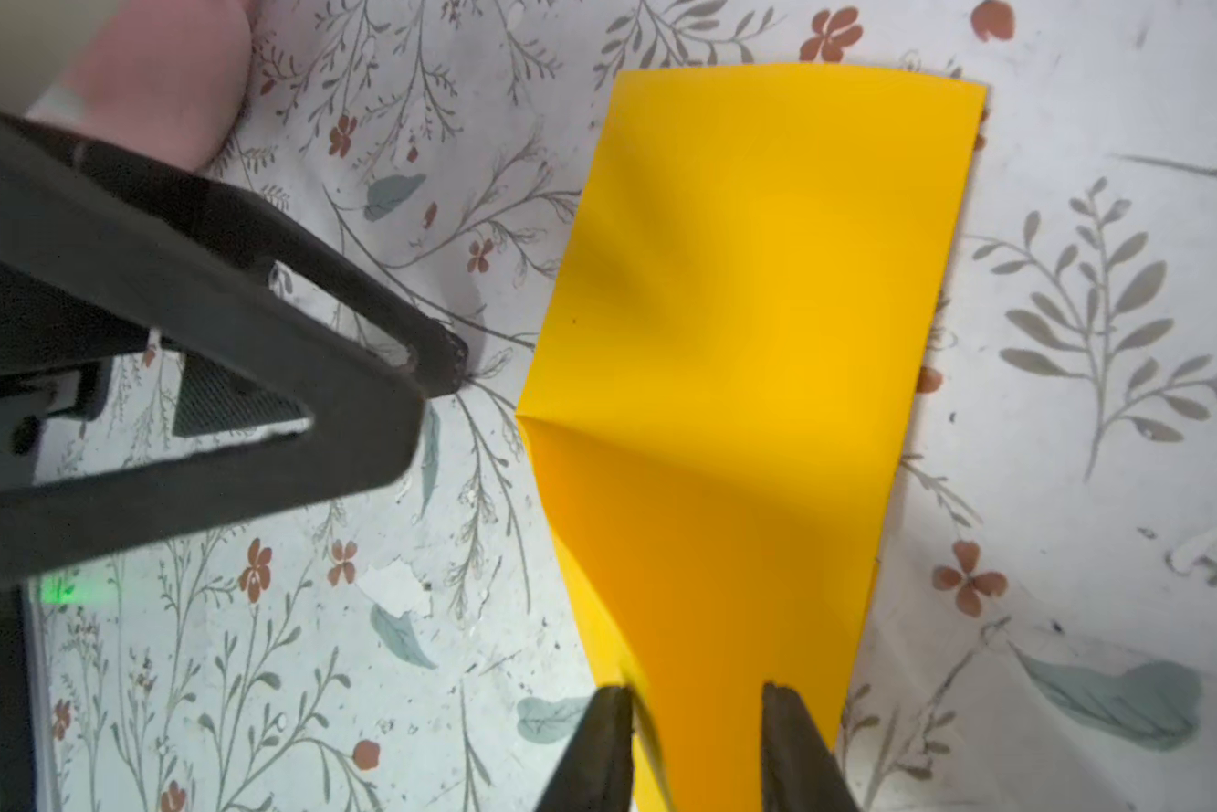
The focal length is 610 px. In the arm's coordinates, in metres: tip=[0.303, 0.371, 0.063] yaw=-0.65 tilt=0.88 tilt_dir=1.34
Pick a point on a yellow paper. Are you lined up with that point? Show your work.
Yellow paper: at (717, 396)
Spot straight below the gripper: (781, 684)
Offset right in the image ~ -0.009 m
Offset up in the image ~ 0.058 m
Image right, in the arm's axes = (cos(yaw), sin(yaw)) = (cos(-0.65), sin(-0.65)) = (0.796, -0.605)
Image up, in the arm's axes = (-sin(yaw), cos(yaw)) = (0.605, 0.796)
Move = offset right * image right + offset up * image up = -0.009 * (0.796, -0.605) + 0.058 * (0.605, 0.796) = (0.028, 0.052) m
Goal = tip + move = (0.303, 0.371) + (0.028, 0.052) = (0.331, 0.423) m
Length of the move = sqrt(0.028**2 + 0.052**2) = 0.059 m
Lined up (within 0.02 m)? 0.059 >= 0.02, so no
